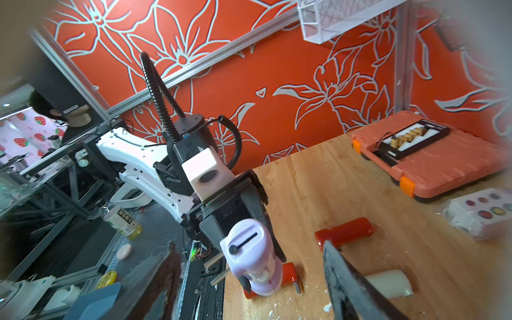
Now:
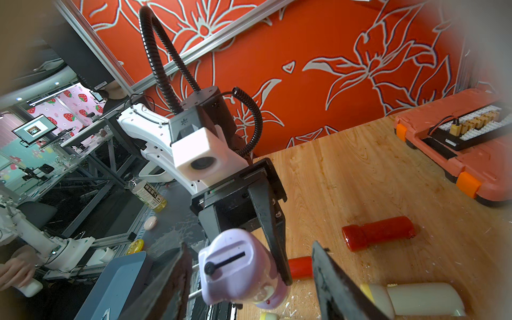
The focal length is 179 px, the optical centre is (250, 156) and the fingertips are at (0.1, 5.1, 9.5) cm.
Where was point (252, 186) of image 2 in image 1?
[243, 192]
